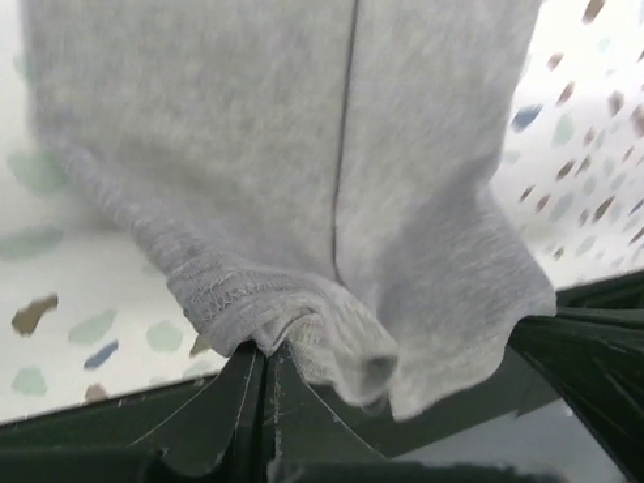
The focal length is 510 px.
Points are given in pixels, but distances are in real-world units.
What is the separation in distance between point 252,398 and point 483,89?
20.0 centimetres

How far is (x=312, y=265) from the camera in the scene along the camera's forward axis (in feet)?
0.757

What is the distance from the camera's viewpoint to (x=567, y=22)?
260 millimetres

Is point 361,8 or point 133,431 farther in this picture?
point 133,431

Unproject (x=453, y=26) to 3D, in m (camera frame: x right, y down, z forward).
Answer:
(0.055, -0.090, 0.219)

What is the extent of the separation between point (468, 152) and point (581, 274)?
195 millimetres

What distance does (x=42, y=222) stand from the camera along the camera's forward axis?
16.7 centimetres

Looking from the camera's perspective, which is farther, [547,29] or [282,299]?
[547,29]

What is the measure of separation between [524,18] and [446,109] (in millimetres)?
55

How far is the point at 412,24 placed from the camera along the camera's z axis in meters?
0.208

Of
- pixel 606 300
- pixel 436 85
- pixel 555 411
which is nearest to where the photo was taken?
pixel 436 85

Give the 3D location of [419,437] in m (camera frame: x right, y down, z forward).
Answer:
(0.069, 0.140, 0.359)

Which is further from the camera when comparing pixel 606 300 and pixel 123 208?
pixel 606 300

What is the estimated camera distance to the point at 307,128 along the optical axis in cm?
20.3

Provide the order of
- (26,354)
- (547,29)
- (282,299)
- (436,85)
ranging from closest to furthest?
1. (282,299)
2. (26,354)
3. (436,85)
4. (547,29)

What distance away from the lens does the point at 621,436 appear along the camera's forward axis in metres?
0.202

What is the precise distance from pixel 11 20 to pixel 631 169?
36.8 cm

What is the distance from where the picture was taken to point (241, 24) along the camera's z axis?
0.567ft

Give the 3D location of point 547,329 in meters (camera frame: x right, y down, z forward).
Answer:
(0.090, 0.036, 0.206)

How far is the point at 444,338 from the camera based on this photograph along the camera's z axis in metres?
0.219

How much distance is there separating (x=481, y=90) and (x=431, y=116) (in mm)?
30

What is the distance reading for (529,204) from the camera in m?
0.312

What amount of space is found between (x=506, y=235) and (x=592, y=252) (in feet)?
0.621
